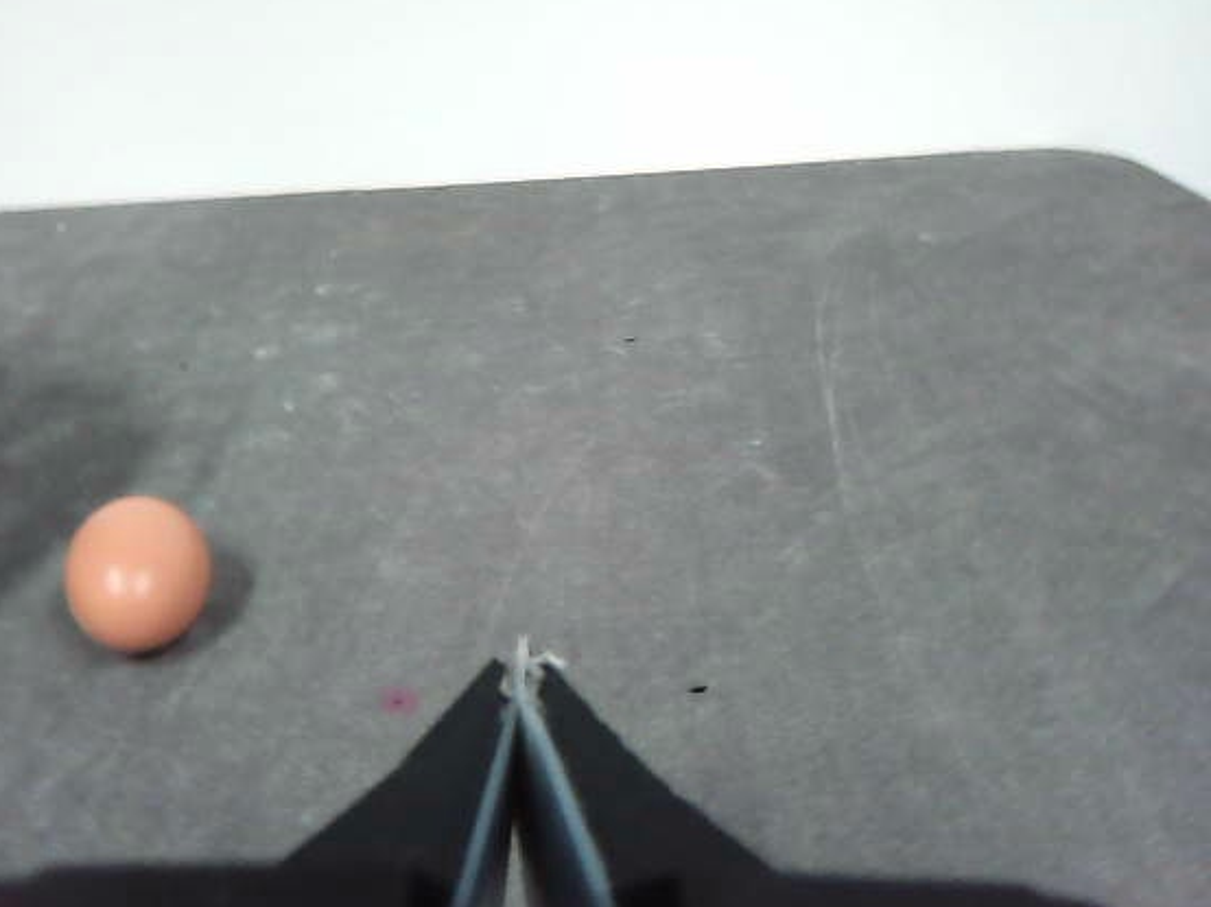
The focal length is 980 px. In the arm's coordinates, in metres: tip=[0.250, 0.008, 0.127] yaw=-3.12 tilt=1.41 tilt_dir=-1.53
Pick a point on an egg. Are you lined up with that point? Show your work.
Egg: pixel (136, 575)
Where the gripper would land if it went straight down: below the image
Gap right in the image ~ -0.123 m
Gap up in the image ~ 0.142 m
Image right, in the arm's axes = (cos(yaw), sin(yaw)) = (cos(-3.12), sin(-3.12)) = (-1.000, -0.022)
Image up, in the arm's axes = (-sin(yaw), cos(yaw)) = (0.022, -1.000)
Move = gap right * image right + gap up * image up = -0.123 * (-1.000, -0.022) + 0.142 * (0.022, -1.000) = (0.126, -0.139) m
New position = tip + move = (0.250, 0.008) + (0.126, -0.139) = (0.376, -0.131) m
Distance to move = sqrt(0.126**2 + (-0.139)**2) = 0.188 m
Lined up (within 0.02 m)? 0.188 >= 0.02, so no
